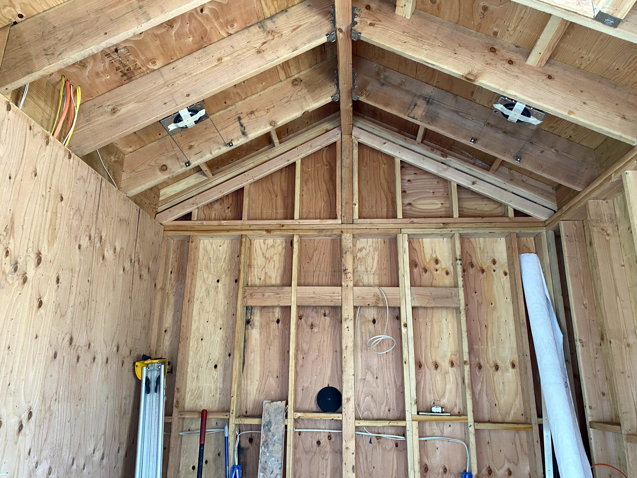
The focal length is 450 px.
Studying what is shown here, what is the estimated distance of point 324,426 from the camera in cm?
364

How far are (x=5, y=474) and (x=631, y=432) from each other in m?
3.44

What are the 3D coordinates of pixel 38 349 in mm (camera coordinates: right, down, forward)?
(-1460, 575, 2373)

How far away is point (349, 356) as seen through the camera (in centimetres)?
363

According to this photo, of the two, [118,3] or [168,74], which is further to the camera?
[168,74]

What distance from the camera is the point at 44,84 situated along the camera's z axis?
259cm

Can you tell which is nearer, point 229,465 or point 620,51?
point 620,51

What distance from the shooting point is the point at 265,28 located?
2953mm

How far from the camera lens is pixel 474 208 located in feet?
13.2

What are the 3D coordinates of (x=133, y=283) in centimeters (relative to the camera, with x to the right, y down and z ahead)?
(-141, 34, 347)

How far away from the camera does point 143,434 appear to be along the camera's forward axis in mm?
3209

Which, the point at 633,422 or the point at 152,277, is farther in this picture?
the point at 152,277

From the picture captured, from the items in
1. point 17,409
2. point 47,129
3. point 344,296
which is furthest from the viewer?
point 344,296

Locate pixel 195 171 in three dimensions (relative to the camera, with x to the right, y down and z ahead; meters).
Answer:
(-1.08, -0.60, 4.01)

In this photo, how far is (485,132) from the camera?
347 centimetres

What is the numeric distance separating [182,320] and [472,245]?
256 cm

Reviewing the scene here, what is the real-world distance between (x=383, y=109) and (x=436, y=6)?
1.13 metres

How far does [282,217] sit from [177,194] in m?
0.95

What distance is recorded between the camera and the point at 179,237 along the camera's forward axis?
4.10 meters

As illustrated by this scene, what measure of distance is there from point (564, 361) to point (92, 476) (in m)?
3.37

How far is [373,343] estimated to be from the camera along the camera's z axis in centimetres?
379

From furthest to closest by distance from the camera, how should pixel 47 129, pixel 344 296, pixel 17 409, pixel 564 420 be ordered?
pixel 344 296 > pixel 564 420 > pixel 47 129 > pixel 17 409

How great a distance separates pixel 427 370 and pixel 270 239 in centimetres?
174
